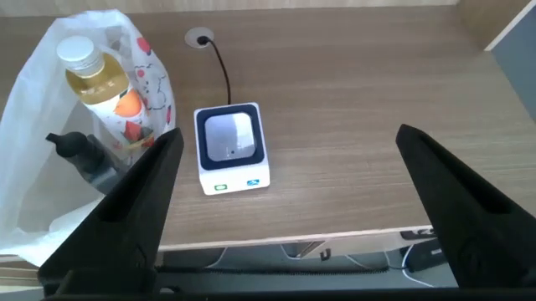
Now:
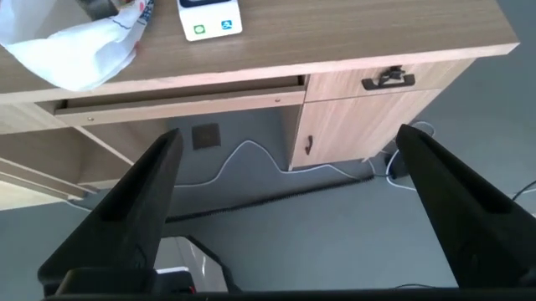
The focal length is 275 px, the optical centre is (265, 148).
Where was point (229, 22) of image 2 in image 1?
[256, 180]
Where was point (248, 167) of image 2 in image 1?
[252, 251]
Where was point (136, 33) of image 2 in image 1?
hidden
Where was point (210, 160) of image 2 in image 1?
hidden
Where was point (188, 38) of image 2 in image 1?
[207, 193]
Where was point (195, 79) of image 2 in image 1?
[212, 245]
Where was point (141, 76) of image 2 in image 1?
hidden
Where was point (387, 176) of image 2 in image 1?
[403, 268]
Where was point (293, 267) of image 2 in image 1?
out of view
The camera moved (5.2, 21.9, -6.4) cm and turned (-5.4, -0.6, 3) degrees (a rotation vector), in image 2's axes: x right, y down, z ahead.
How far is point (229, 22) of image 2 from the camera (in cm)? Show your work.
In image 1: (256, 180)
Lens distortion: small
Without the rotation = (256, 180) rotated by (5.4, 0.6, -3) degrees = (260, 154)
Parallax in y = 154 − 22 = 132 px
Pixels from centre = 154 − 148 = 6 px
Depth = (focal length × move down − pixels from centre × move ahead) / parallax = (275 × 21.9 − 6 × (-6.4)) / 132 = (6022.5 − (-38.4)) / 132 = 6060.9 / 132 = 45.9 cm
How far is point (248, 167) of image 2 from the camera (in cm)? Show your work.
In image 1: (252, 251)
Lens distortion: small
Without the rotation = (252, 251) rotated by (5.4, 0.6, -3) degrees = (260, 223)
Parallax in y = 223 − 167 = 56 px
Pixels from centre = 223 − 148 = 75 px
Depth = (focal length × move down − pixels from centre × move ahead) / parallax = (275 × 21.9 − 75 × (-6.4)) / 56 = (6022.5 − (-480)) / 56 = 6502.5 / 56 = 116.1 cm
